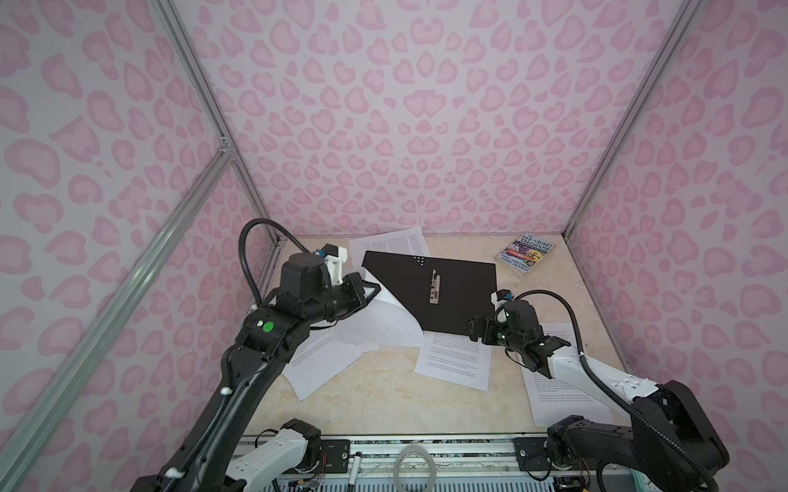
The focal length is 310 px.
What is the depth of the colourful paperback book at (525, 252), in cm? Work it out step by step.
Edges: (512, 239), (538, 266)
Real size: about 14.8 cm
Size in pixels = sqrt((538 - 512)^2 + (266 - 239)^2) = 37 px
Distance = focal length * real size / size in pixels = 310 * 14.8 / 37 = 124.0 cm
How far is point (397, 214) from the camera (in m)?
1.199
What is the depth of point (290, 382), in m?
0.863
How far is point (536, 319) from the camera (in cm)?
68.5
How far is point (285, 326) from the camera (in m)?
0.449
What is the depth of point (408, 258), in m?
1.166
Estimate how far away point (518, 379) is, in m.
0.871
